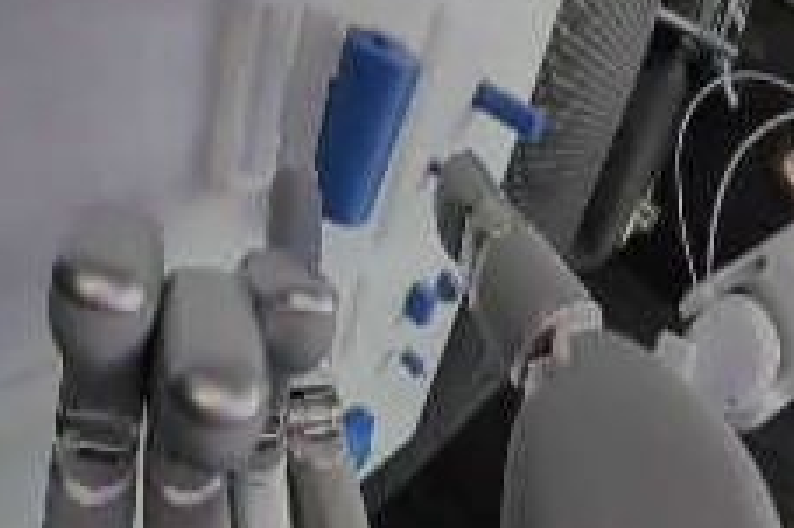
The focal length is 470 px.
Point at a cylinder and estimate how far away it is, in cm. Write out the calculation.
Pixel: (362, 117)
Edge pixels: (324, 118), (397, 140)
Span in the image = √((397 - 324)² + (140 - 118)²) = 76 px
Real span ≈ 2.8 cm
Depth = focal length · real span / span in the image = 470 · 2.8 / 76 = 17.3 cm
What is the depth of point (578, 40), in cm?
38.2
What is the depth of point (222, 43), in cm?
14.0
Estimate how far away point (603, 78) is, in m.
0.490
